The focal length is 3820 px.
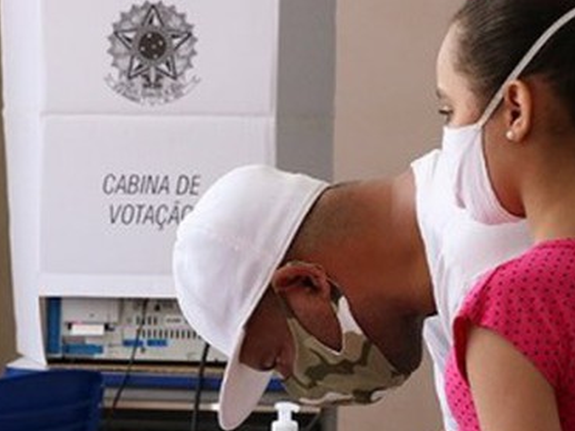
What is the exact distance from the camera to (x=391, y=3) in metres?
9.41

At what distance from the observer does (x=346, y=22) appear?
9527 mm

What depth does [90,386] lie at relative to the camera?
7.37m

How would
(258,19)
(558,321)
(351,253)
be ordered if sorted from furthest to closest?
1. (258,19)
2. (351,253)
3. (558,321)

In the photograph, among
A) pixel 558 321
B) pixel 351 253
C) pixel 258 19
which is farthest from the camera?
pixel 258 19

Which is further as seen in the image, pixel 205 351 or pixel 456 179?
pixel 205 351

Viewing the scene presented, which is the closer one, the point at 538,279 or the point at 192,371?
the point at 538,279

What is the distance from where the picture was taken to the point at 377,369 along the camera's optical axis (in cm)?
501

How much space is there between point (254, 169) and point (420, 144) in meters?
4.44

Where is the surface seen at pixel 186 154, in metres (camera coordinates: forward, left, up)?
(7.48, 0.20, 0.12)

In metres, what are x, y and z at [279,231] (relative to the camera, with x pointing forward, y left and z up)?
(4.81, 0.01, -0.02)

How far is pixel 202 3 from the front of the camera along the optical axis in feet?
24.5

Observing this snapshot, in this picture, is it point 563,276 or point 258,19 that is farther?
point 258,19

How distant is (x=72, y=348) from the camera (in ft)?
25.5

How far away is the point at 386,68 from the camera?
9462mm

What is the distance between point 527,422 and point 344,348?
1.82 meters

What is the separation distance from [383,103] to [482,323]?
632 centimetres

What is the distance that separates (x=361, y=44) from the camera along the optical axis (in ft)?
31.2

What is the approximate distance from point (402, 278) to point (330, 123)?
10.4 ft

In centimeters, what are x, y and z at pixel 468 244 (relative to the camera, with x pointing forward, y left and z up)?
(398, -19, -3)

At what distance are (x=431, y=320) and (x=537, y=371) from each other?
1704mm

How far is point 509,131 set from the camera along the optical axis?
11.2 feet

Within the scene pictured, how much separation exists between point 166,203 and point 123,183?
0.33ft
